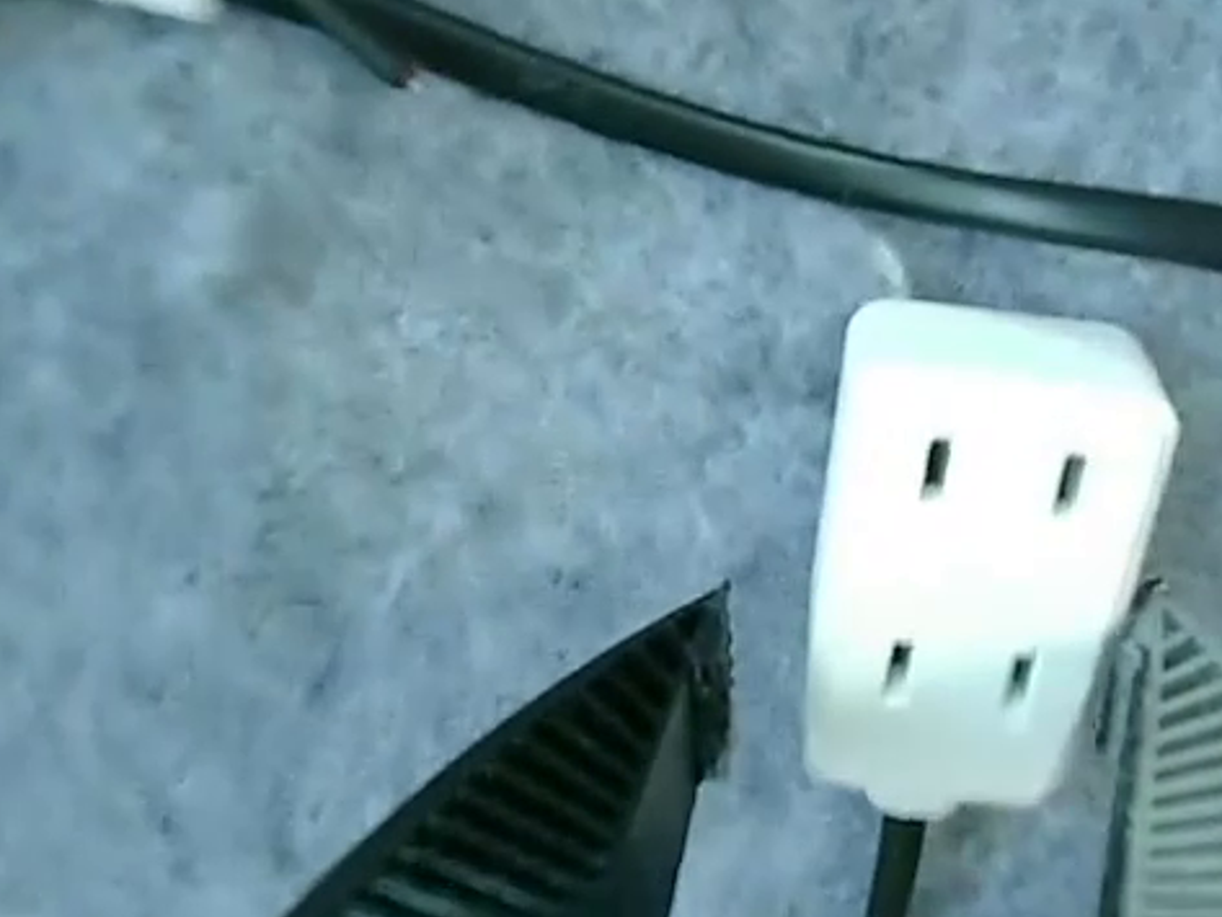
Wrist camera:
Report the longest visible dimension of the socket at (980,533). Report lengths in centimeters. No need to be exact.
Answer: 5 cm
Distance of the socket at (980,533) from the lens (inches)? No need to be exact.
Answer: 4 in
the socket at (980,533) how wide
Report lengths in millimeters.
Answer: 30 mm
